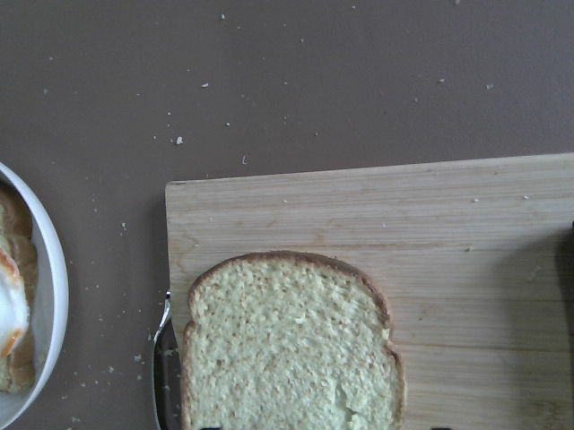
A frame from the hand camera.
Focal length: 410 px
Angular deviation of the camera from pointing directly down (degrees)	17°
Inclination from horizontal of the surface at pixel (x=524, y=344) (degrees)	1°
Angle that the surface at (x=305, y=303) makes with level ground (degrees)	1°
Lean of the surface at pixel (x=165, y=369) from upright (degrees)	88°
